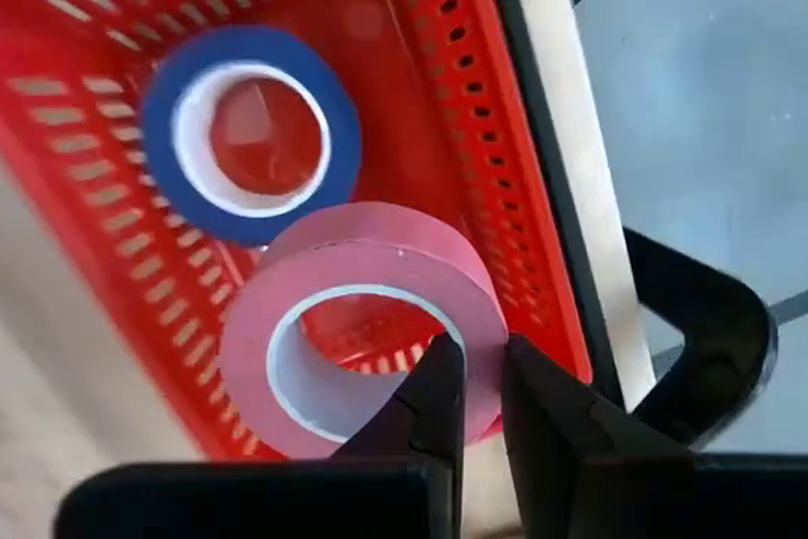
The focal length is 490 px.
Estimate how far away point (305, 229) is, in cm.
9.5
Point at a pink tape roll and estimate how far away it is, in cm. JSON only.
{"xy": [365, 247], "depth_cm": 8.7}
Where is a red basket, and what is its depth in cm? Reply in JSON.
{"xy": [53, 57], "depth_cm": 11.8}
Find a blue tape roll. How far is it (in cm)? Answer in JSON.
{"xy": [249, 45], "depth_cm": 13.6}
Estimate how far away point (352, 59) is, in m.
0.154
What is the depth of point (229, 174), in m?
0.159
